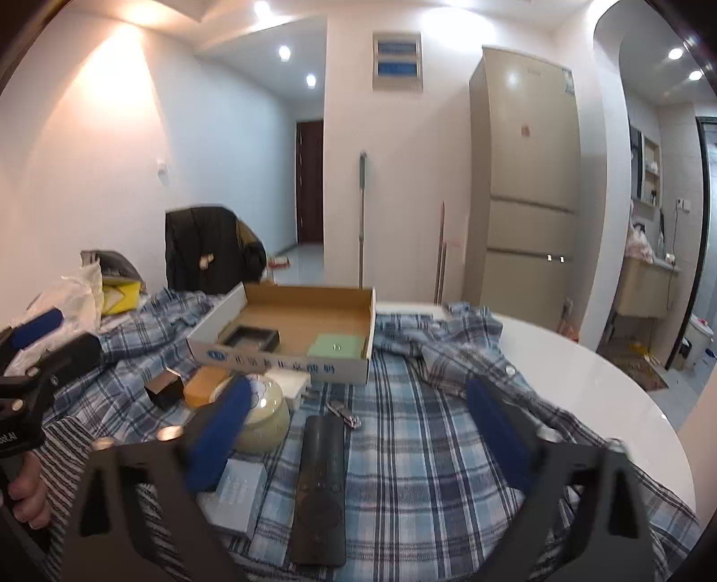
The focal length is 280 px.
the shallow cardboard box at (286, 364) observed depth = 30 centimeters
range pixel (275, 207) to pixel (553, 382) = 394 centimeters
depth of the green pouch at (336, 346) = 37 centimeters
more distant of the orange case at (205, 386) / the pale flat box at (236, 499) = The orange case
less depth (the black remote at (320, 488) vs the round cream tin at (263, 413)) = The black remote
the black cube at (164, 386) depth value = 24 centimeters
